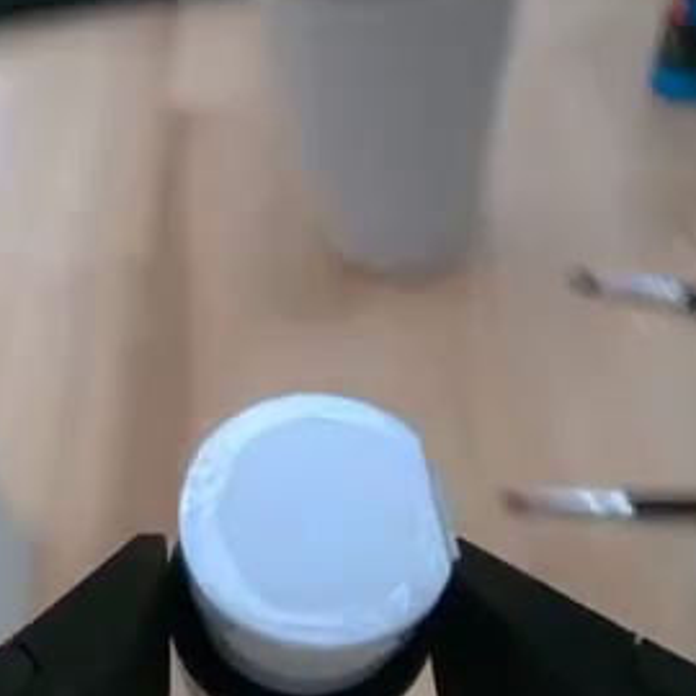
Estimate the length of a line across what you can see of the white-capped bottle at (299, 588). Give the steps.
Physical span ≈ 2.4 cm
Edges: (189, 582), (438, 597)
Span in the image = √((438 - 189)² + (597 - 582)²) = 249 px
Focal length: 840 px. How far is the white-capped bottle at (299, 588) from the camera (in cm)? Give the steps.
Depth = focal length × physical span / span in the image = 840 × 2.4 / 249 = 8.1 cm
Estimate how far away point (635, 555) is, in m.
0.247
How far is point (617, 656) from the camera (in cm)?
7.0
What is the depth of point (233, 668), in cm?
9.1
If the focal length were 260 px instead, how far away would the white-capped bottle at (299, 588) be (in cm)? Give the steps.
Depth = focal length × physical span / span in the image = 260 × 2.4 / 249 = 2.5 cm
